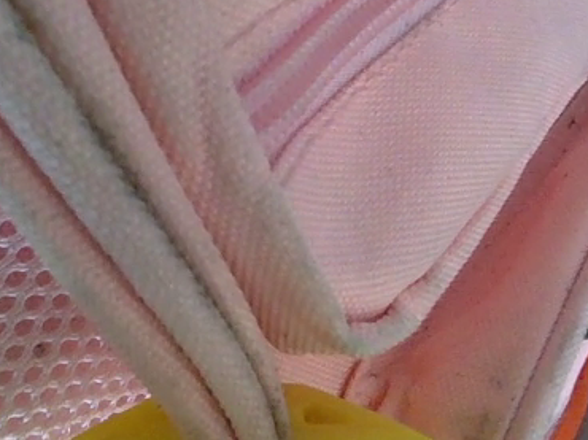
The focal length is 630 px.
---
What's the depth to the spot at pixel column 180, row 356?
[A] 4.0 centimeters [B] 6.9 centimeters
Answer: [B]
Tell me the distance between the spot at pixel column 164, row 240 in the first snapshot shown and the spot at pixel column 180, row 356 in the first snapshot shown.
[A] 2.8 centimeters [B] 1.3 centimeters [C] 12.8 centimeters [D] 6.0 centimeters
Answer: [B]
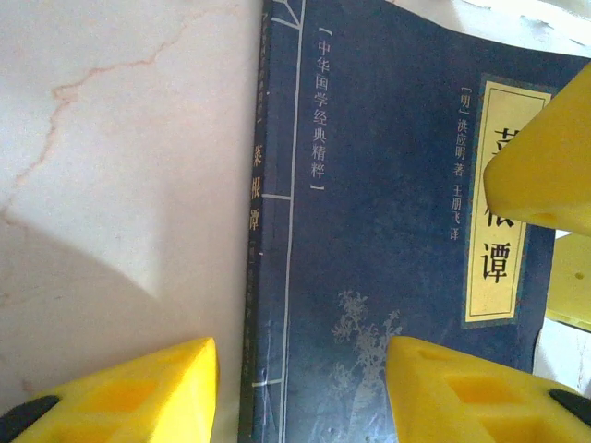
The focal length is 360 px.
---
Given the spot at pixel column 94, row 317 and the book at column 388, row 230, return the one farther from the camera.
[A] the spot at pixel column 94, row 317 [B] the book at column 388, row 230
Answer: [B]
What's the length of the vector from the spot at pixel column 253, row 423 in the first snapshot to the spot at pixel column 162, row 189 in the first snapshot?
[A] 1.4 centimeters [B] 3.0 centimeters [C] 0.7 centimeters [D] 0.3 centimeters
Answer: [B]
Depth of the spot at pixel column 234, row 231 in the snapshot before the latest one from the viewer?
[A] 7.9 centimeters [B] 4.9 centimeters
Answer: [A]
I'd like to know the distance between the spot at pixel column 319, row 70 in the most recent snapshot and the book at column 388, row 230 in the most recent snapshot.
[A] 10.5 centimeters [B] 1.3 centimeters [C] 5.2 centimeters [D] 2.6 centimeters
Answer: [C]
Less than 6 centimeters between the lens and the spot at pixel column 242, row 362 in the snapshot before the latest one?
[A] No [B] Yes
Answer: [A]
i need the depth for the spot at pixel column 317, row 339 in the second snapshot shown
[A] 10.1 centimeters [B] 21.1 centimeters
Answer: [A]
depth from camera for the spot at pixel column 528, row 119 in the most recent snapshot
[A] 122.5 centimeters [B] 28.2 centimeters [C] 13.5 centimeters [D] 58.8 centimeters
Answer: [C]
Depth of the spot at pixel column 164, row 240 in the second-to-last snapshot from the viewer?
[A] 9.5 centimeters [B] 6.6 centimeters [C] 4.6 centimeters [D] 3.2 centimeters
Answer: [B]
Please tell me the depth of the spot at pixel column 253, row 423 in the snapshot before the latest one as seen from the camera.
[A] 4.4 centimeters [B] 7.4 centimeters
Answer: [B]
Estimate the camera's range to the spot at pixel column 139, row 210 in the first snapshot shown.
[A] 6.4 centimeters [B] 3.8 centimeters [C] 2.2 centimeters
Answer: [A]
